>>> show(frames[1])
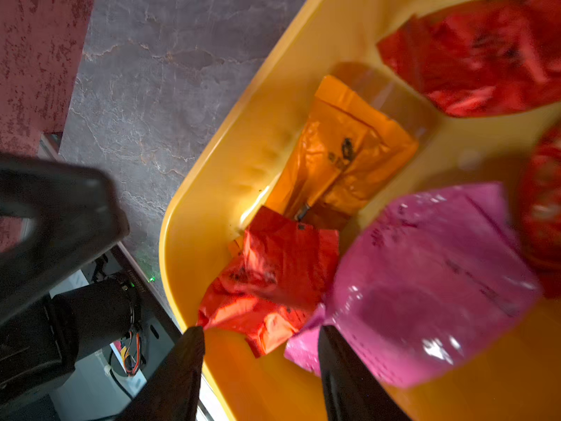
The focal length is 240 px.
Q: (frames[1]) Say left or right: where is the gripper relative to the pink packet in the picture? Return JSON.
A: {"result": "left"}
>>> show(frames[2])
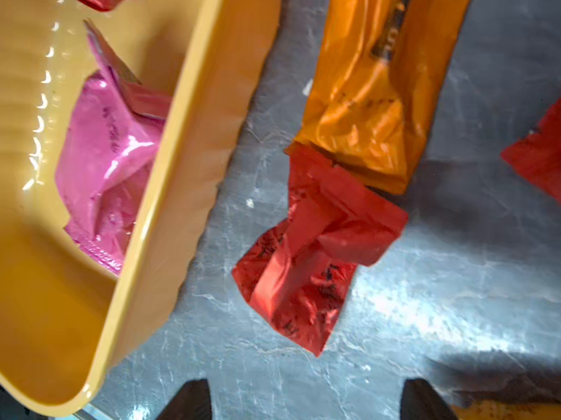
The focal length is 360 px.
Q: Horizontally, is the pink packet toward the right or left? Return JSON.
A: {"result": "left"}
